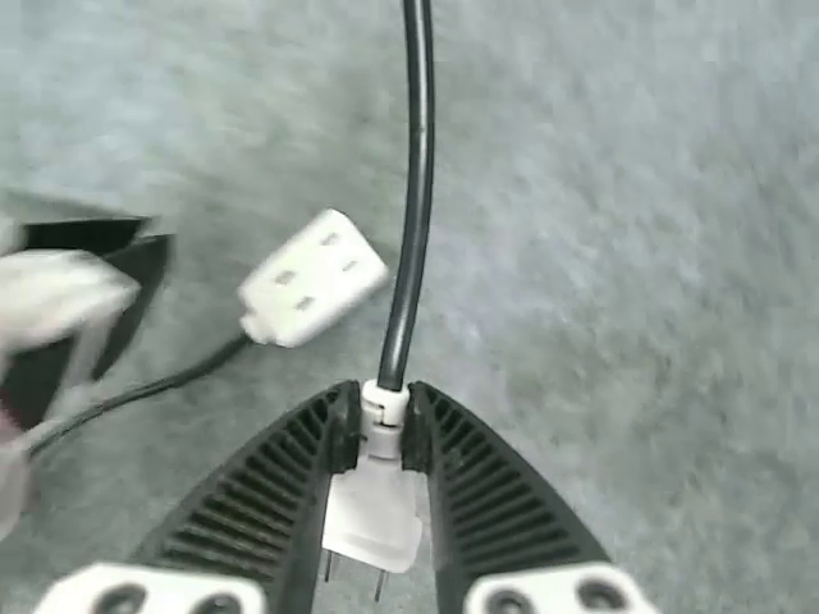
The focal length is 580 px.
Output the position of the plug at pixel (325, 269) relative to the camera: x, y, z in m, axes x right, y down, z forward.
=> (-0.035, -0.014, 0.210)
